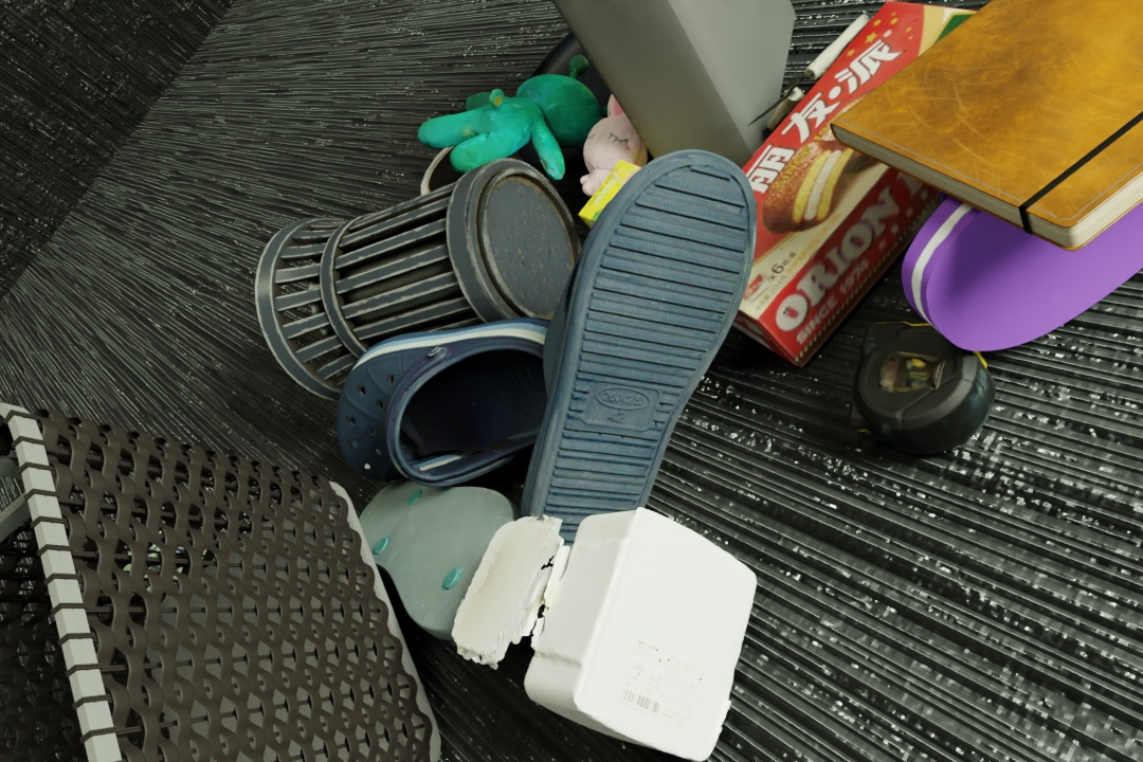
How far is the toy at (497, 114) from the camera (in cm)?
83.0
